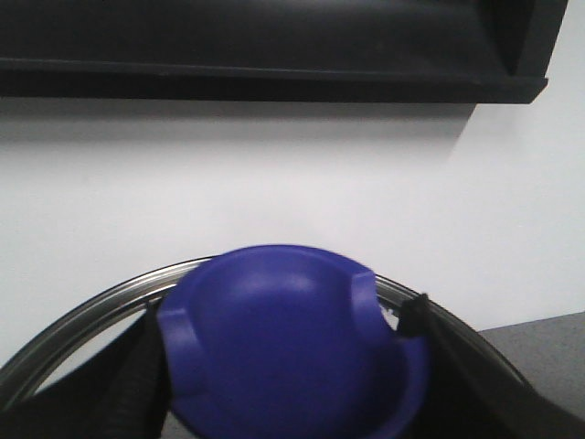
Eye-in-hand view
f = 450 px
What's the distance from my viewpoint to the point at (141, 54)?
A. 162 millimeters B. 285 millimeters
B
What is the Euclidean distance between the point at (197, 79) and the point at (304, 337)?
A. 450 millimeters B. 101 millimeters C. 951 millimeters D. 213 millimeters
D
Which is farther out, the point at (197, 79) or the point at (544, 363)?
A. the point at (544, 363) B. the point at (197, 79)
A
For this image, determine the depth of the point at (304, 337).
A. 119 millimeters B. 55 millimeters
A
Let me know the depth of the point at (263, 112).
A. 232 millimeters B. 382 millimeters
B
